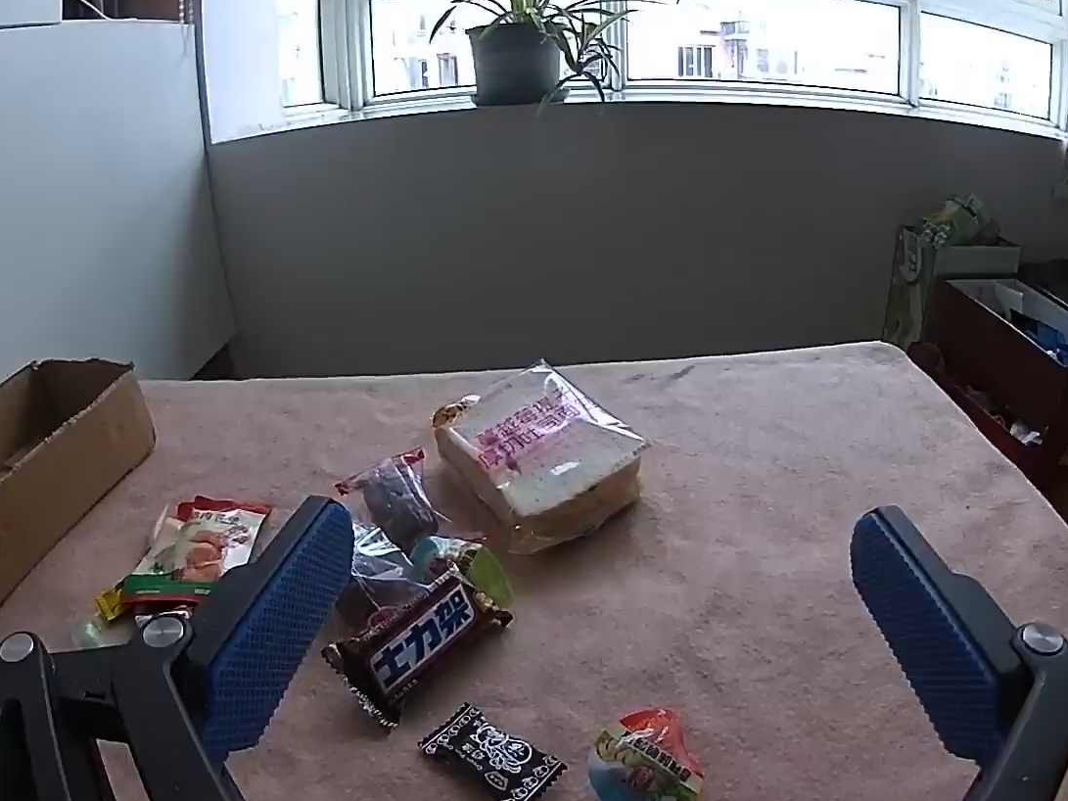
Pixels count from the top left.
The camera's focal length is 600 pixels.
1. How wide should I open the fingers to get around the bagged bread loaf in centimeters? Just the number.
9.6
2. How far from the camera would you say the dark red crate is in centimeters? Just the number.
61.7
3. The round jelly cup — depth in centimeters? Just the number.
16.5
4. When you look at this photo, can you tell me which of the two, the purple snack packet or the black candy, is positioned farther away from the camera that took it?
purple snack packet
5. Hey, which is nearer the camera, the potted plant or the bagged bread loaf?
bagged bread loaf
